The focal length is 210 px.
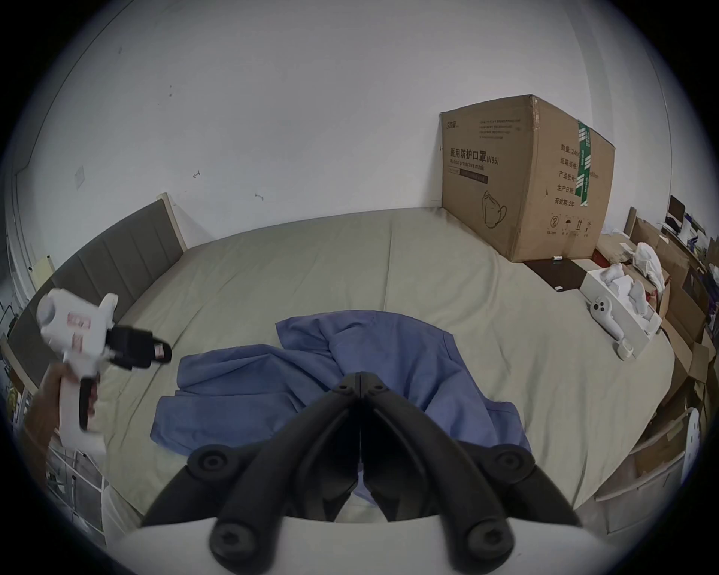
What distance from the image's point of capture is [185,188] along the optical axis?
0.819 m

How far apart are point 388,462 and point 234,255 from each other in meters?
0.878

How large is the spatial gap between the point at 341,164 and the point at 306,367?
2.953 feet

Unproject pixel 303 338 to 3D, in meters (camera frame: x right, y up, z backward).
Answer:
(-0.099, -0.089, -0.359)

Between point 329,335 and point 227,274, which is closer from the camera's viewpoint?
point 329,335

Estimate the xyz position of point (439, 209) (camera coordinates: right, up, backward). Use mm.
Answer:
(400, 391, -964)

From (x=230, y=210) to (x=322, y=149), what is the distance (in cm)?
57.1

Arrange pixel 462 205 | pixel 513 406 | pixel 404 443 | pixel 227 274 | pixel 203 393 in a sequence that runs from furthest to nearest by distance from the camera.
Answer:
pixel 462 205 > pixel 227 274 > pixel 203 393 > pixel 513 406 > pixel 404 443

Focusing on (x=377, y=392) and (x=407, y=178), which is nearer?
(x=377, y=392)

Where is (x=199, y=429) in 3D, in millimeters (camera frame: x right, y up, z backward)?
(-251, -223, -220)

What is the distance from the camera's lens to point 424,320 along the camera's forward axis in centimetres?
38.6

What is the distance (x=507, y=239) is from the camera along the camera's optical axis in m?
0.541

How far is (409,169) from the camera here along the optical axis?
0.907 meters

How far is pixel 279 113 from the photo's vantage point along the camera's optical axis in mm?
700

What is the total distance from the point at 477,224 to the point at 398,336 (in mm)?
611

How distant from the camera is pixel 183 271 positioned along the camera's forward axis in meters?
0.721

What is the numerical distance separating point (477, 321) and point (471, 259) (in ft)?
0.826

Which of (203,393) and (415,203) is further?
(415,203)

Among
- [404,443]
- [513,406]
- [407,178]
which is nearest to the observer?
[404,443]

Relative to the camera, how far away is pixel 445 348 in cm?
32.2

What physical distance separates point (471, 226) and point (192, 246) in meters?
1.482

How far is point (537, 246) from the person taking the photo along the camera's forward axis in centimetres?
50.1

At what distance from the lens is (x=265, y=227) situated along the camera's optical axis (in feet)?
3.227
